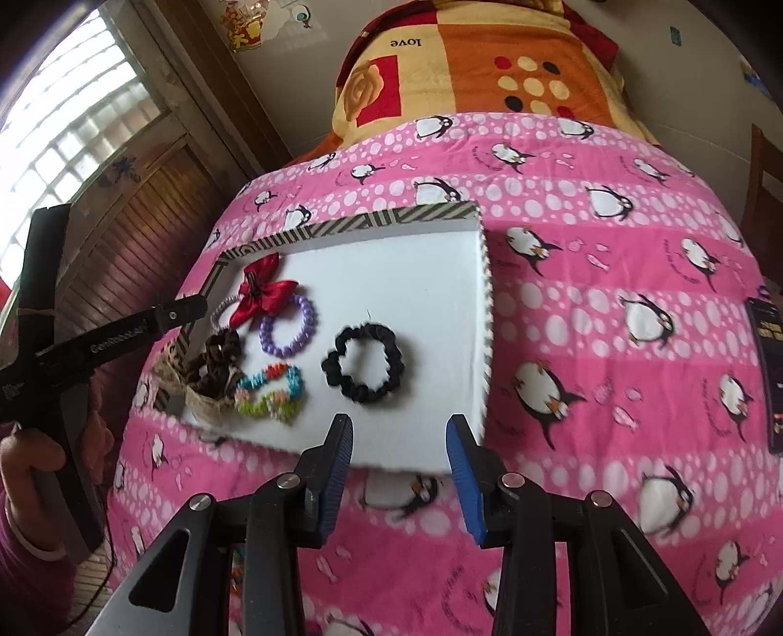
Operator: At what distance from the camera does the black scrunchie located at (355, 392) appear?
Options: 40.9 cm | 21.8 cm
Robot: 21.8 cm
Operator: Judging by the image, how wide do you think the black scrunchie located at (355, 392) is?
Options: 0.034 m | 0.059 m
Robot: 0.059 m
